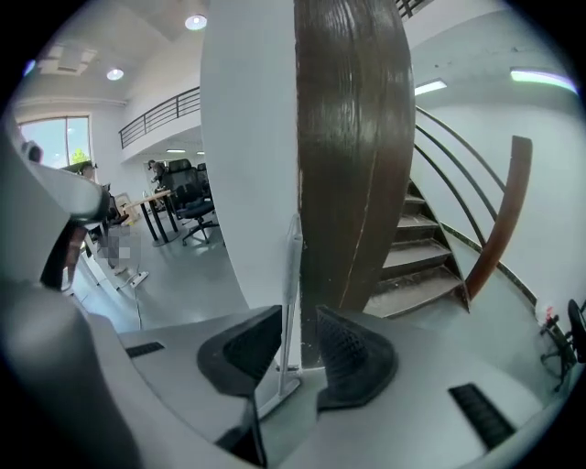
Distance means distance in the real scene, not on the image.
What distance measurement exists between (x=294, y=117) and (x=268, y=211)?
9.9 cm

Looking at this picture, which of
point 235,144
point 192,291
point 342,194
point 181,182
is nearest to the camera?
point 235,144

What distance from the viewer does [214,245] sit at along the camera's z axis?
1574mm

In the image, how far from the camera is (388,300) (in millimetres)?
773

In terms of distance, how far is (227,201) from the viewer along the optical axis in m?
0.143

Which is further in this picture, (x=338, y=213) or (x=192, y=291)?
(x=192, y=291)

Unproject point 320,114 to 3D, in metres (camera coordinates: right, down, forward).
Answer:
(0.022, -0.118, 0.103)

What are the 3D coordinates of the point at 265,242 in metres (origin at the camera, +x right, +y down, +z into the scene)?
(-0.040, 0.004, 0.173)

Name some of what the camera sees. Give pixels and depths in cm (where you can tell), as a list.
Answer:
- thin silvery broom handle [292,275]
- white curved wall [248,138]: 11.3 cm

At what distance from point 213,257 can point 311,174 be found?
63.44 inches

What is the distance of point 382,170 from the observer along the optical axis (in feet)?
0.434

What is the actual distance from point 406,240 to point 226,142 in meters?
1.364

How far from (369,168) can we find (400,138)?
2.16 inches

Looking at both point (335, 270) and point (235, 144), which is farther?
point (335, 270)

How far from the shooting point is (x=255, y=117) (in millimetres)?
103

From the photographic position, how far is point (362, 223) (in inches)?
6.52

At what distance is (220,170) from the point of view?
126 mm

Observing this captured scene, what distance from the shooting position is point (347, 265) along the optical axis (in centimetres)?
20.2
